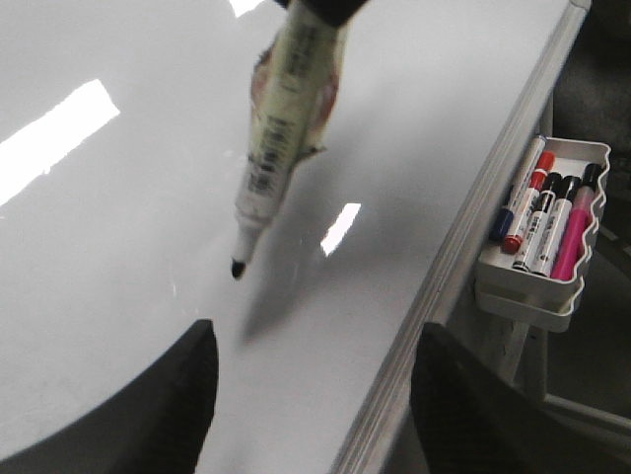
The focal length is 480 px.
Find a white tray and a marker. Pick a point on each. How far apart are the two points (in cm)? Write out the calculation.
White tray: pixel (579, 276), depth: about 42.3 cm
Marker: pixel (285, 127), depth: about 15.8 cm
Gap across the image: about 25.0 cm
Depth gap = 42.3 - 15.8 = 26.5 cm
Total distance = sqrt(gap across the image^2 + depth gap^2) = sqrt(25.0^2 + 26.5^2) = 36.4 cm
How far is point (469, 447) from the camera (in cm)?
7.9
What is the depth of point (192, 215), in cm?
21.3
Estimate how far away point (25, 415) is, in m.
0.164
